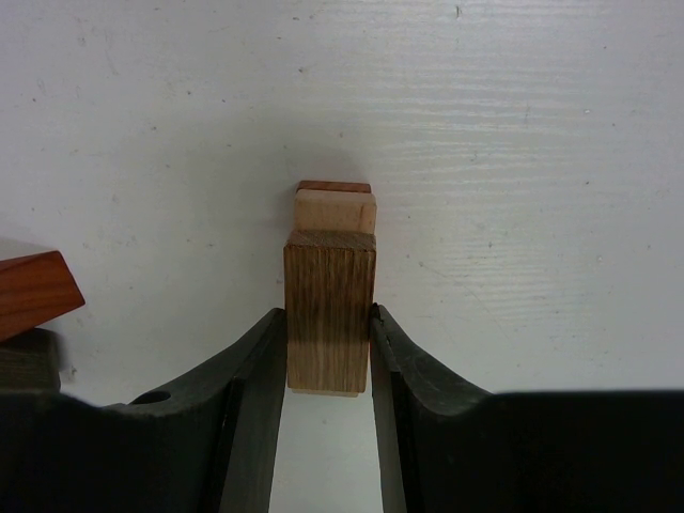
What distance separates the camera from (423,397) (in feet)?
0.23

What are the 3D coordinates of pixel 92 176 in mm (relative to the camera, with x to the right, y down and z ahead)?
(-107, -35, 178)

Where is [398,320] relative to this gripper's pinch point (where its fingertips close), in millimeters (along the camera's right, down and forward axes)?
(31, 10, 54)

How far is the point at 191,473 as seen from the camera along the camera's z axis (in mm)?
57

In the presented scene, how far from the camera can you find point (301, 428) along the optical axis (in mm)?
235

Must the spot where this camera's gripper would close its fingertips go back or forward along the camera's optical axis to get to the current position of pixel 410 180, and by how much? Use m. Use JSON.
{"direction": "forward", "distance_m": 0.026}

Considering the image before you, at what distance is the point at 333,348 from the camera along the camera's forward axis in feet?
0.48

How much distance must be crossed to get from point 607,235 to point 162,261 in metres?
0.20

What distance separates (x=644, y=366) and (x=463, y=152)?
0.489ft

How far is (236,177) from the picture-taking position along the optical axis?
17.7 cm

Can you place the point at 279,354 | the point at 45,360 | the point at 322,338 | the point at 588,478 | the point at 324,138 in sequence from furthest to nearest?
the point at 45,360 → the point at 324,138 → the point at 322,338 → the point at 279,354 → the point at 588,478

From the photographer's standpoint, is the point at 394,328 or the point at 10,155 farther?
the point at 10,155

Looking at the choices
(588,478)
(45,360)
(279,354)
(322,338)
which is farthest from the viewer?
(45,360)

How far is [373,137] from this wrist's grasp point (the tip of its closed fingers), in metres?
0.07

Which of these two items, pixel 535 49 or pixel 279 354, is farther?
pixel 535 49

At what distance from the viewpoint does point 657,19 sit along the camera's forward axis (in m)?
0.15

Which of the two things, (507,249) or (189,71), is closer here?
(189,71)

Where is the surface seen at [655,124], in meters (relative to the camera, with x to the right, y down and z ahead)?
(0.122, -0.053, 0.164)

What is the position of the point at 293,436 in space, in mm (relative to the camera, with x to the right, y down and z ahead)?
(-29, 100, 237)

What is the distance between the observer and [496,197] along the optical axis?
177 millimetres

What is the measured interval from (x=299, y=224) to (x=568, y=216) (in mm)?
117

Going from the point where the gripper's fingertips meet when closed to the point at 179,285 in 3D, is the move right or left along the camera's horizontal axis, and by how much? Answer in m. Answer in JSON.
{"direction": "left", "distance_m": 0.073}

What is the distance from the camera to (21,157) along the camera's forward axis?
17.5cm

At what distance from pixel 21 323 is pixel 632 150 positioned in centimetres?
27.2

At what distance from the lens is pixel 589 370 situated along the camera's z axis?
0.21 meters

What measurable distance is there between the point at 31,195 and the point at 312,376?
14.6 cm

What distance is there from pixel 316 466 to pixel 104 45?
23.3cm
